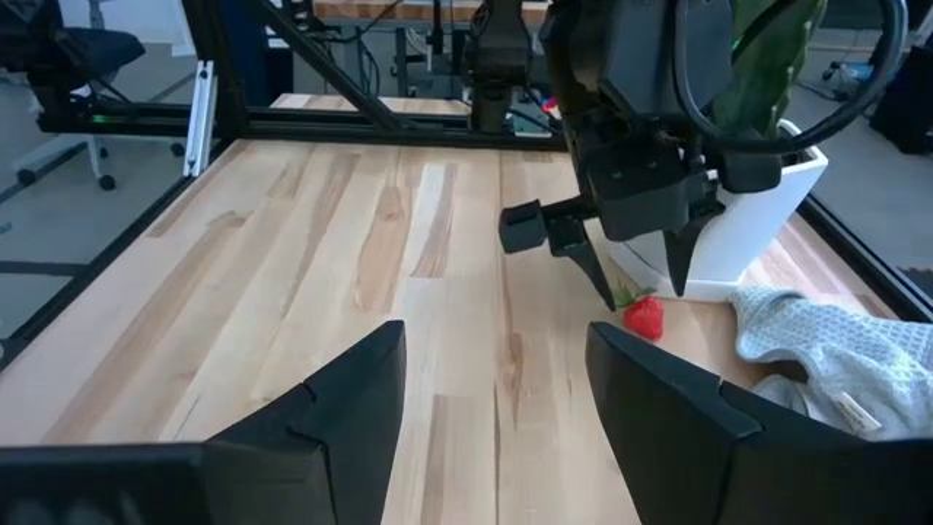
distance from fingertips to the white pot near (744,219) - 31.6 centimeters
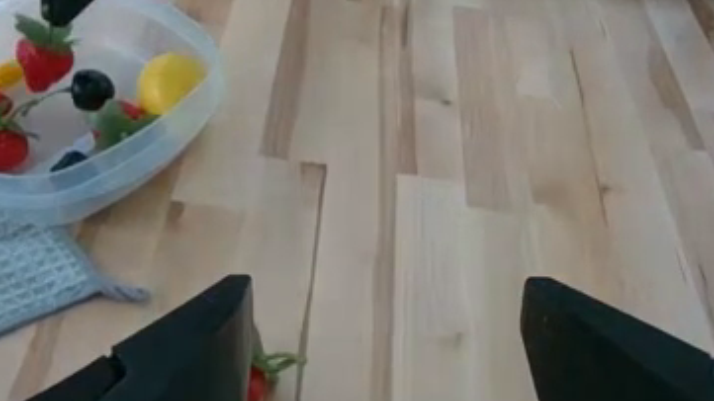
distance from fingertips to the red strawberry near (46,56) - 33.1 centimeters
